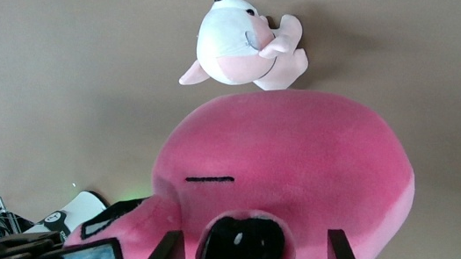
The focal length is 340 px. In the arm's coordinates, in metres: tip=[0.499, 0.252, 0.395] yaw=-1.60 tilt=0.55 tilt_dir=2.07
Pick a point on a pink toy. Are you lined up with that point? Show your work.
Pink toy: pixel (262, 170)
Going straight down, the gripper lands at: (255, 242)
Offset right in the image ≈ -0.016 m (measured in the arm's xy plane; from this camera angle, the point appears right of the landing spot)
Offset up in the image ≈ 0.018 m
Image right, in the arm's axes = (cos(yaw), sin(yaw)) = (cos(-1.60), sin(-1.60)) = (-0.029, -1.000)
Image up, in the arm's axes = (-sin(yaw), cos(yaw)) = (1.000, -0.029)
Move = offset right * image right + offset up * image up = -0.016 * (-0.029, -1.000) + 0.018 * (1.000, -0.029) = (0.018, 0.015) m
New position = tip + move = (0.499, 0.252) + (0.018, 0.015) = (0.517, 0.267) m
Distance to move = sqrt(0.018^2 + 0.015^2) = 0.023 m
Lined up (within 0.02 m)? 0.023 >= 0.02, so no
